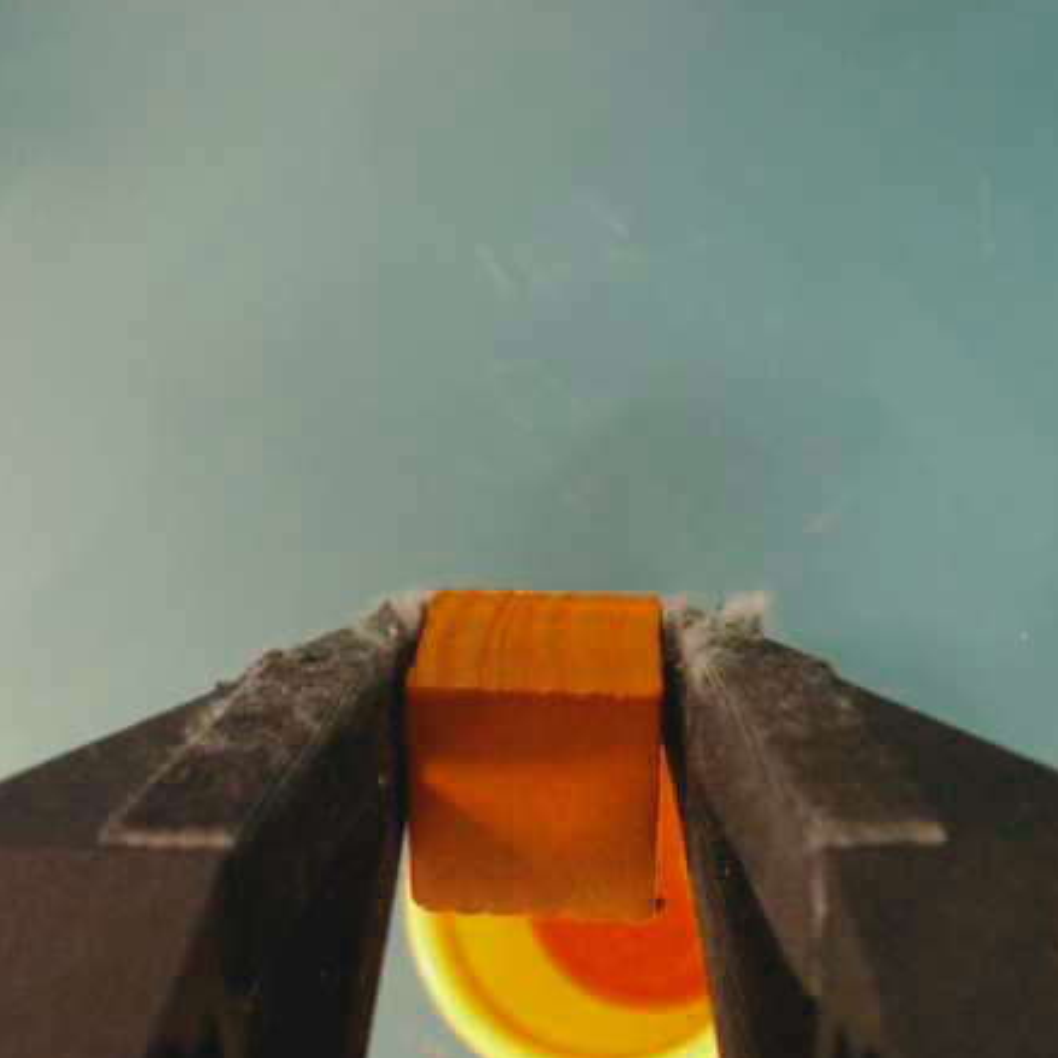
The orange block — depth?

About 132 millimetres

Any idea how wide the orange block is?

About 22 millimetres

What is the true 3D distance from the orange block at (536, 745) to the round orange-yellow cup at (569, 1018)?

About 109 millimetres

What's the distance from my viewpoint to the round orange-yellow cup?

About 229 millimetres

